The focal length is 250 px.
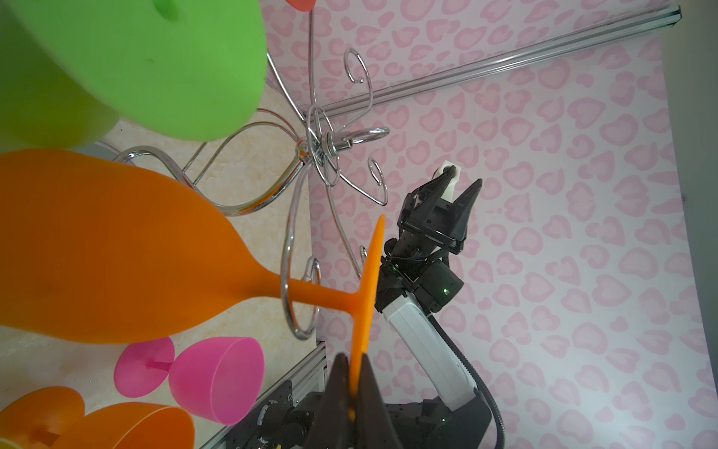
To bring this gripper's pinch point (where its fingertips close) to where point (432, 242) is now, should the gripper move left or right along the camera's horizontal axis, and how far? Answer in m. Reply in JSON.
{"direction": "right", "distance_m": 0.126}

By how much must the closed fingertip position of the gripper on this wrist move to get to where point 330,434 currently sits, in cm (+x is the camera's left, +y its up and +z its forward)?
(0.4, 0.4, -3.4)

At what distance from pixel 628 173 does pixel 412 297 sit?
642mm

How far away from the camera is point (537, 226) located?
2.206 ft

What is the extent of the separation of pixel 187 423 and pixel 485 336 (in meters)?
0.717

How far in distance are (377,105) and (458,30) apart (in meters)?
0.288

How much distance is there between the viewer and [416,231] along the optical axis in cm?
37.5

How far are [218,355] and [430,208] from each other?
30.8 cm

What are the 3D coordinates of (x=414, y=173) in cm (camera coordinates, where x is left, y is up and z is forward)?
(-20.2, 14.9, 78.5)

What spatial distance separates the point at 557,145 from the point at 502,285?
0.375 meters

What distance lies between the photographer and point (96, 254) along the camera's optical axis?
8.3 centimetres

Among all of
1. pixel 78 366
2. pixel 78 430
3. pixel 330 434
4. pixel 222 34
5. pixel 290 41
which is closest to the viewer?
pixel 330 434

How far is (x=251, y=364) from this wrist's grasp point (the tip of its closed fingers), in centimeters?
28.9

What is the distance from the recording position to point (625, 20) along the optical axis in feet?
1.946

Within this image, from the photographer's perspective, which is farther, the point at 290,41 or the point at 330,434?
the point at 290,41

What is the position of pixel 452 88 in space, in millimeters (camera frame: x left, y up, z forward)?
(-308, 382, 750)

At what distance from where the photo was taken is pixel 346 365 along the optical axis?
85mm

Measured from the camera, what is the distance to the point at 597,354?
618 millimetres

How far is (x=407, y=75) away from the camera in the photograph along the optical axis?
73.3 centimetres

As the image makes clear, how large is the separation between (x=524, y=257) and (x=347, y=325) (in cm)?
55.3

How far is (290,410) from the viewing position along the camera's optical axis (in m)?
0.511

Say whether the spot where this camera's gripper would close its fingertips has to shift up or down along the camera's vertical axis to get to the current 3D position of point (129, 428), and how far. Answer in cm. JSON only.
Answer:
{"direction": "down", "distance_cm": 9.3}

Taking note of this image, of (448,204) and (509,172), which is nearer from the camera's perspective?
(448,204)

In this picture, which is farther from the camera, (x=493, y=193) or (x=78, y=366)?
(x=493, y=193)

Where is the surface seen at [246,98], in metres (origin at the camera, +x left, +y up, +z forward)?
(0.041, 0.048, 0.102)

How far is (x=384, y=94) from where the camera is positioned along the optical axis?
79.3 centimetres

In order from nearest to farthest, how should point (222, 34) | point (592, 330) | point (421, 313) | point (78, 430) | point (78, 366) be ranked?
point (222, 34), point (78, 430), point (78, 366), point (421, 313), point (592, 330)
